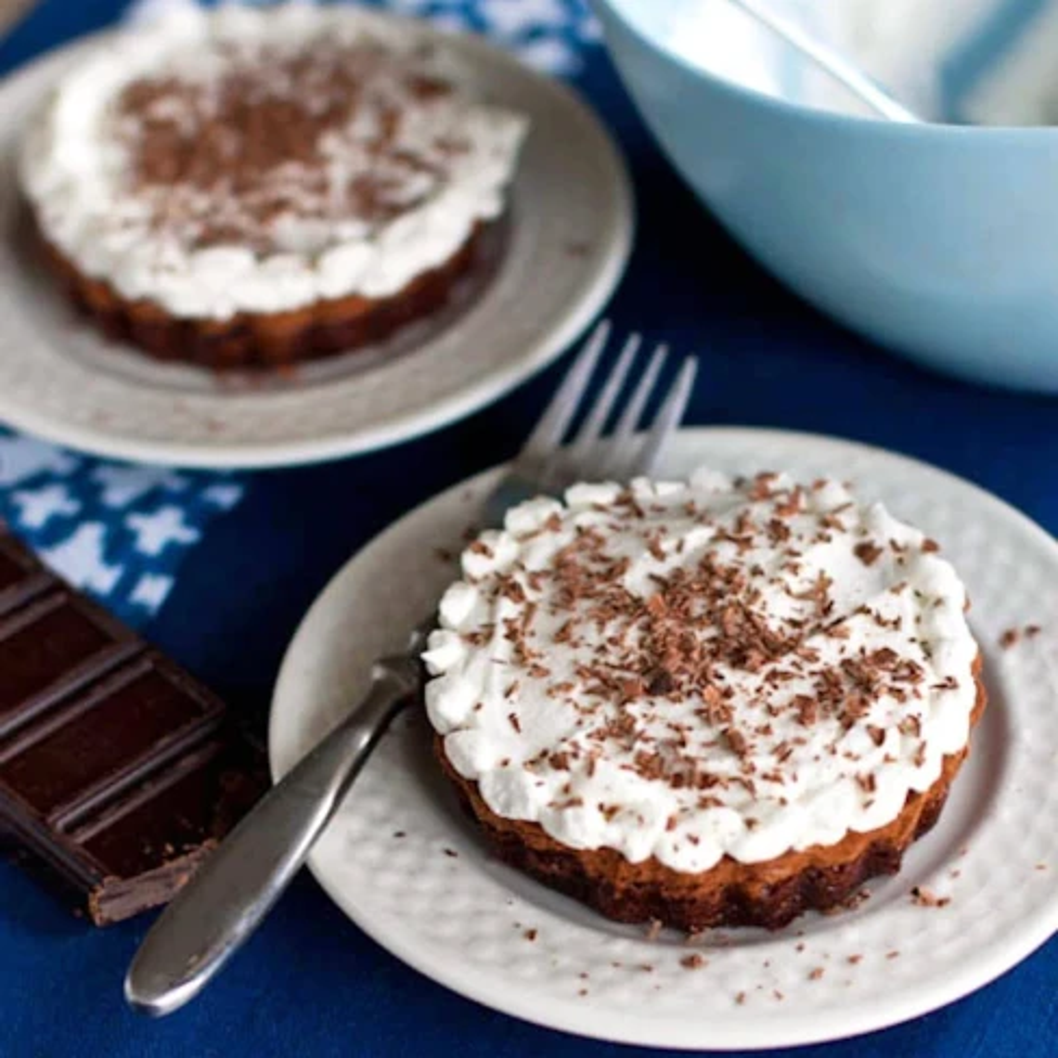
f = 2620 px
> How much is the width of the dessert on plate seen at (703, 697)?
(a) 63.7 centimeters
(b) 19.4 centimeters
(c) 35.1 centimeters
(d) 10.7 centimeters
d
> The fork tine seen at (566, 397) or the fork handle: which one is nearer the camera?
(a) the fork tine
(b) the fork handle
b
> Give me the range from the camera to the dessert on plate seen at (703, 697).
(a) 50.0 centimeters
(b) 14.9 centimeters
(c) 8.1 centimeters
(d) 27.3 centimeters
a
